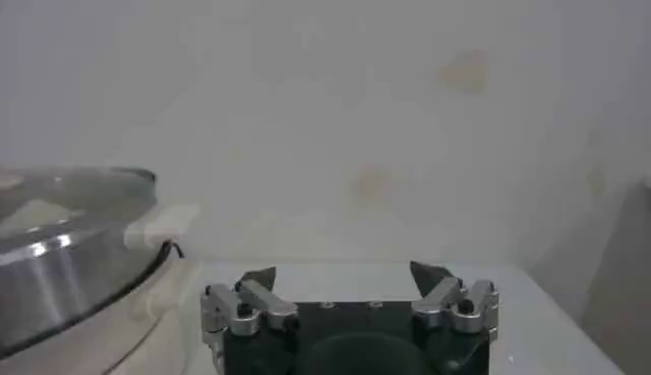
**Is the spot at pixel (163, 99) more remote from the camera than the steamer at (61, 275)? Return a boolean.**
True

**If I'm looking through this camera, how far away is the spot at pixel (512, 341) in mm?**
407 mm

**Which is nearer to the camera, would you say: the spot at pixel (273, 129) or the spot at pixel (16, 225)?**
The spot at pixel (16, 225)

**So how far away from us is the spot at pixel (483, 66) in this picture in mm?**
517 mm

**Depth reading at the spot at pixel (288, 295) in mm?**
514 mm

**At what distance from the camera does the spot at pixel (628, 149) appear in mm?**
538 mm

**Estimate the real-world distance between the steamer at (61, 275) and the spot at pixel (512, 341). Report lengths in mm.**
466 mm

